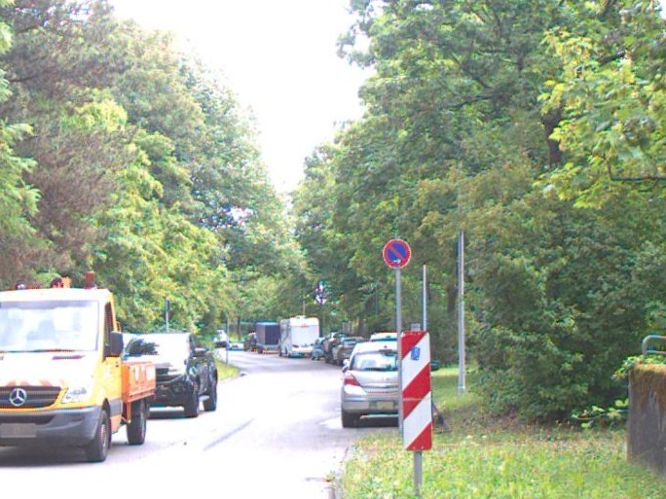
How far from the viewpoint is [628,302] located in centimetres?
2283

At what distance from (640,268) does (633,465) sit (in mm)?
7856

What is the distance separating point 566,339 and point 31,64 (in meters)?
18.0

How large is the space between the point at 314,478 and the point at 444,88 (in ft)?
33.9

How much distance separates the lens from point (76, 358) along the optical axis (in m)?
21.0

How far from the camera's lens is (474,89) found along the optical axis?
29364 millimetres

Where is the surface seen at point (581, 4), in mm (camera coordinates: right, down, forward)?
(4105, -3849, 26410)

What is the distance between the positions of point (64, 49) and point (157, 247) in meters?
14.4

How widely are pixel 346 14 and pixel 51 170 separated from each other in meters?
15.3

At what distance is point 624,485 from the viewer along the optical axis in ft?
45.4

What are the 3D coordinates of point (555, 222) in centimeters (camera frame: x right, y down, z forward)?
(331, -38, 2362)

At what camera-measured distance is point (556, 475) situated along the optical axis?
1429 cm

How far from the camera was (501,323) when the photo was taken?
955 inches

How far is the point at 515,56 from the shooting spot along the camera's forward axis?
79.7 ft

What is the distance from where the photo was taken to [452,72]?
28.3 metres

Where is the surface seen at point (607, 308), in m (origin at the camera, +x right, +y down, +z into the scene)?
(4.46, 0.93, 25.79)

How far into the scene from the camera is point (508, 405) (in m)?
25.8
